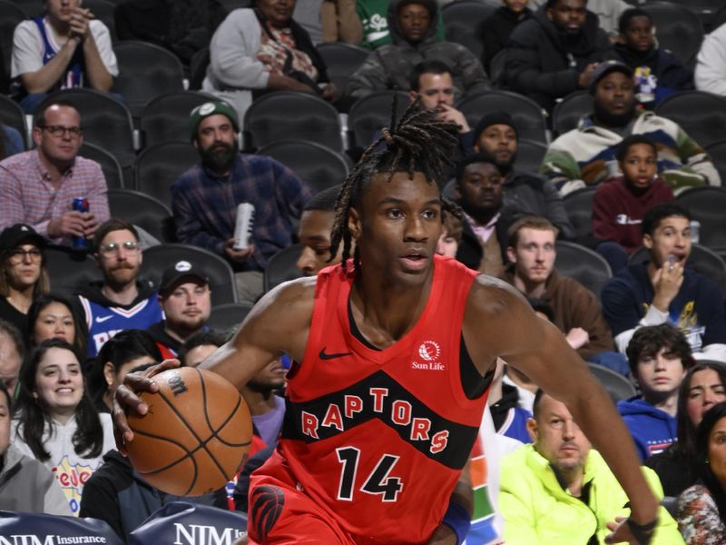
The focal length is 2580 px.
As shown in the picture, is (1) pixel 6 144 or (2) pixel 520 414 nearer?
(2) pixel 520 414

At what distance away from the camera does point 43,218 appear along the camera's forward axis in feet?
49.7

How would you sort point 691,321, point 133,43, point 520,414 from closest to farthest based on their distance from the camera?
point 520,414 → point 691,321 → point 133,43

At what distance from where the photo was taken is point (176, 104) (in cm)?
1781

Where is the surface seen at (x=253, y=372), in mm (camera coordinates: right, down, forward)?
(-287, 263, 6758)

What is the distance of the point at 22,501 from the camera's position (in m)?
9.99

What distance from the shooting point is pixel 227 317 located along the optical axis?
13.8 m

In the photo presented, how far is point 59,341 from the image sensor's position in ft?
37.9

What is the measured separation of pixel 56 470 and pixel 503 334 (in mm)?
4765

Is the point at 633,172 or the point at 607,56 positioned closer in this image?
the point at 633,172

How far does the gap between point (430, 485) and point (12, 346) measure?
560cm

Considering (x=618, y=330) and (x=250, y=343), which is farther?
(x=618, y=330)

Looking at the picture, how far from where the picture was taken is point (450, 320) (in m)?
6.64

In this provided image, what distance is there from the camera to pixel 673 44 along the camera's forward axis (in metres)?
21.8

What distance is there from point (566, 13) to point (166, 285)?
7431 mm

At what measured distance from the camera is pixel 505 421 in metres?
11.9

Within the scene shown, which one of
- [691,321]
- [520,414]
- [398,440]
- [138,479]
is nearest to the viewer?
[398,440]

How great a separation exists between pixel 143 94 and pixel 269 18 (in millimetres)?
1172

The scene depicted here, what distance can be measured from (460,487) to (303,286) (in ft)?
2.60

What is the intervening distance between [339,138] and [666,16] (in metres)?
4.79

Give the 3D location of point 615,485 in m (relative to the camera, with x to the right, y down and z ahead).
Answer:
(1.05, 0.88, 10.66)

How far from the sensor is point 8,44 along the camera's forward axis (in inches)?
740

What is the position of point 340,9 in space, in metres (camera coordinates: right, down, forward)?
(-0.18, -2.10, 20.59)
